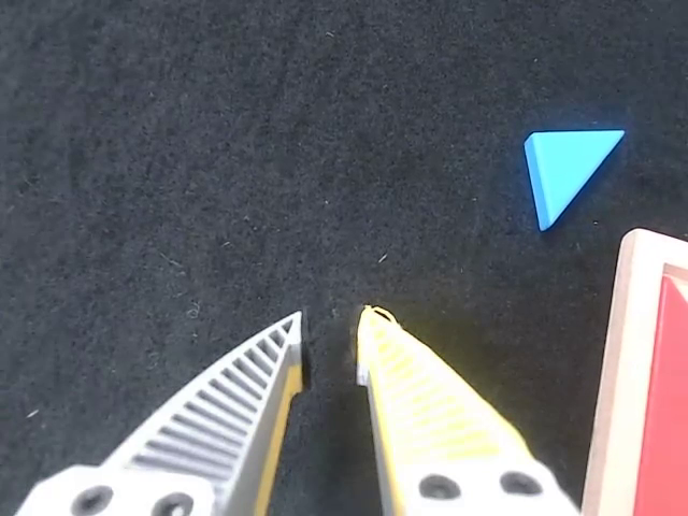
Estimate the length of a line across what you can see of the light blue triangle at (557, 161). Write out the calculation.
True size ≈ 2.4 cm
Opposite edges: (528, 138), (585, 183)
Apparent size = sqrt((585 - 528)^2 + (183 - 138)^2) = 73 px
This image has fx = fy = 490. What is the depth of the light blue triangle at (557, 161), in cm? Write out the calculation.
Depth = focal length * true size / apparent size = 490 * 2.4 / 73 = 16.1 cm
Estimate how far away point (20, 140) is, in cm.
17.2
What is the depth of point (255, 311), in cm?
15.7
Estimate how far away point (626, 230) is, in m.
0.168
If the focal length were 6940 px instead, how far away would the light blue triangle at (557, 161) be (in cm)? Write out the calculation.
Depth = focal length * true size / apparent size = 6940 * 2.4 / 73 = 228.2 cm
